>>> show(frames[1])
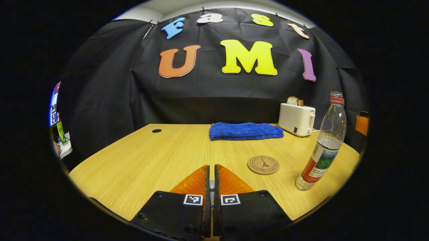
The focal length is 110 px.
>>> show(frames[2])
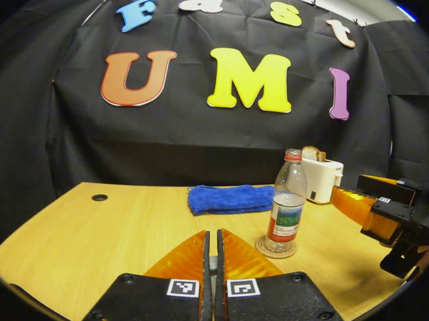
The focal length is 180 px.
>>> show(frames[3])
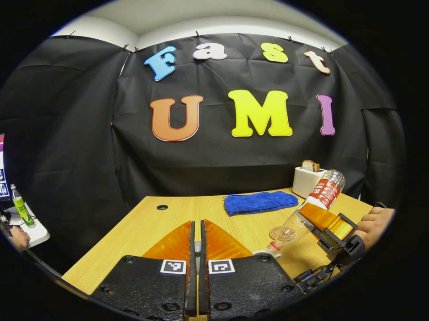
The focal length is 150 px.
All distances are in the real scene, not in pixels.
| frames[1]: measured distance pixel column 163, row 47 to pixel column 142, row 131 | 71.6 cm |
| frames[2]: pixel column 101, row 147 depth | 57.3 cm |
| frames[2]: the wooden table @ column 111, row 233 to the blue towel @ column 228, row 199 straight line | 32.6 cm |
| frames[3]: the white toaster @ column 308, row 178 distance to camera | 57.9 cm |
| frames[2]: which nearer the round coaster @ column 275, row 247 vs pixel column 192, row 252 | Pixel column 192, row 252 |
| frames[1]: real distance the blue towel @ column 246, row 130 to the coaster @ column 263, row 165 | 21.2 cm |
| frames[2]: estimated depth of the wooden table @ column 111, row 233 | 29.9 cm |
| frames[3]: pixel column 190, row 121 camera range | 71.6 cm |
